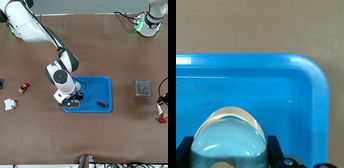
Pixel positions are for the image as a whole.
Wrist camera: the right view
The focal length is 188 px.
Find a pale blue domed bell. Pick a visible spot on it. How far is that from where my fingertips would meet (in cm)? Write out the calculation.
Where the fingertips would meet: pixel (229, 143), depth ≈ 16.4 cm
Pale blue domed bell: pixel (229, 162), depth ≈ 11.9 cm
Forward = object depth - fingertip depth = 11.9 - 16.4 = -4.5 cm
Right of the fingertips ≈ 0.3 cm
Down from the fingertips ≈ -0.4 cm
Total distance = √(forward² + right² + down²) = √((-4.5)² + 0.3² + (-0.4)²) = 4.5 cm
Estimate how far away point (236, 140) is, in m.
0.125
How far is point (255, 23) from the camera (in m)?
0.201
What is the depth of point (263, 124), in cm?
20.3
